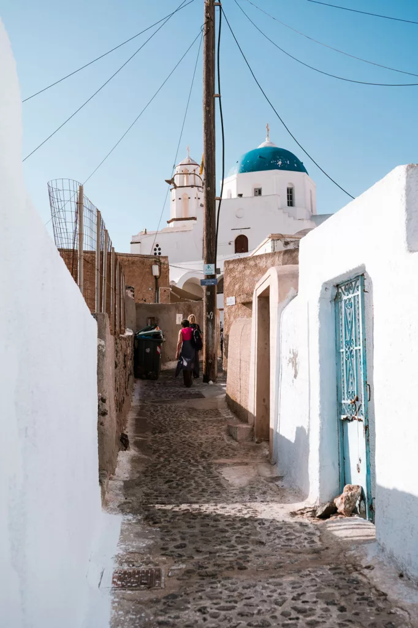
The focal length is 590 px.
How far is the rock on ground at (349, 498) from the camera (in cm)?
462.5
